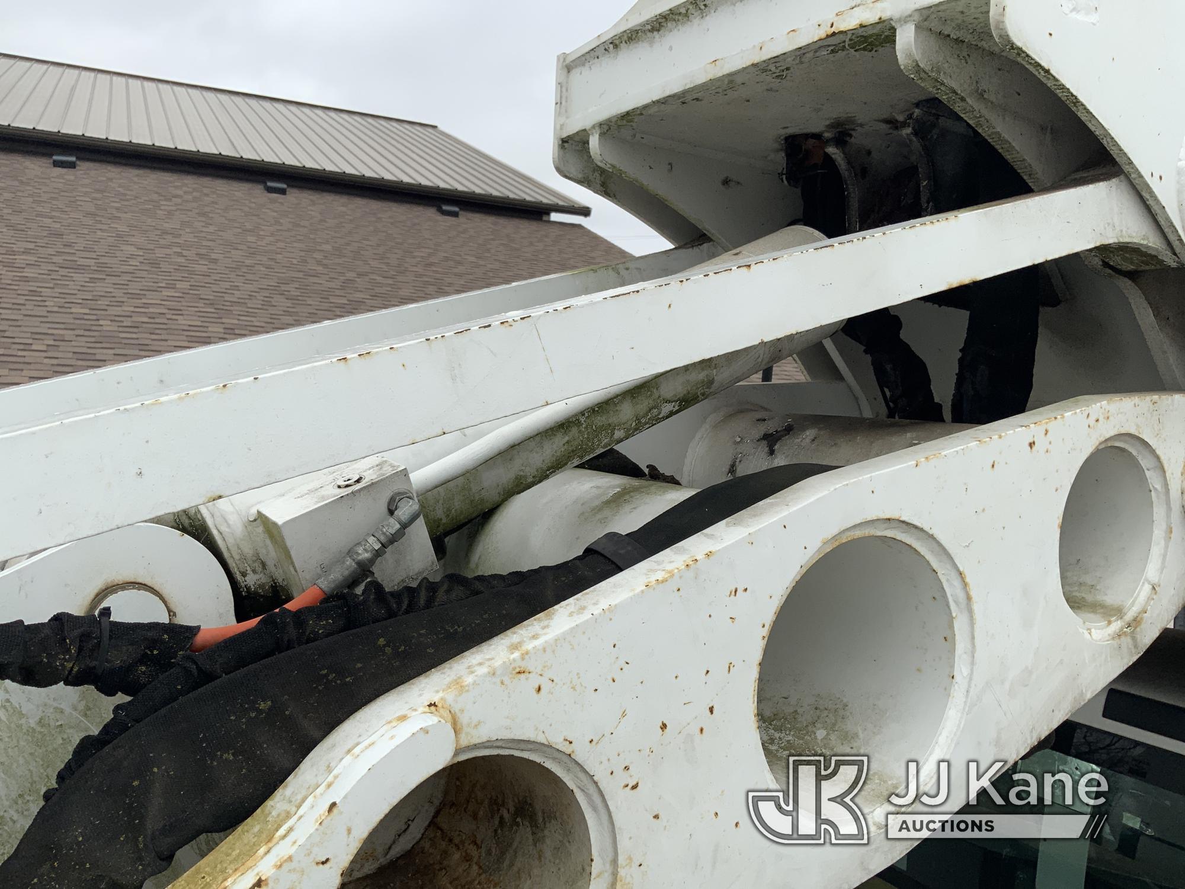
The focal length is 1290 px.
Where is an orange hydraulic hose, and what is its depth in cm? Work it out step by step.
Pixel: (237, 628)
Opposite edges: (189, 646), (323, 591)
Size in pixels = sqrt((323 - 189)^2 + (646 - 591)^2) = 145 px
Physical size ≈ 16.2 cm
Depth = focal length * physical size / size in pixels = 1290 * 16.2 / 145 = 144.1 cm
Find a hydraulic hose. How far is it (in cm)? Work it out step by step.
Pixel: (336, 571)
Opposite edges: (189, 649), (417, 512)
Size in pixels = sqrt((417 - 189)^2 + (649 - 512)^2) = 266 px
Physical size ≈ 32.2 cm
Depth = focal length * physical size / size in pixels = 1290 * 32.2 / 266 = 156.2 cm
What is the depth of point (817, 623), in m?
1.816
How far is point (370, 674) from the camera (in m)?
1.338
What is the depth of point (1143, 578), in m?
1.944
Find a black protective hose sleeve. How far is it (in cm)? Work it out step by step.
Pixel: (275, 642)
Opposite edges: (44, 795), (520, 571)
Size in pixels = sqrt((520 - 44)^2 + (795 - 571)^2) = 526 px
Physical size ≈ 56.8 cm
Depth = focal length * physical size / size in pixels = 1290 * 56.8 / 526 = 139.3 cm
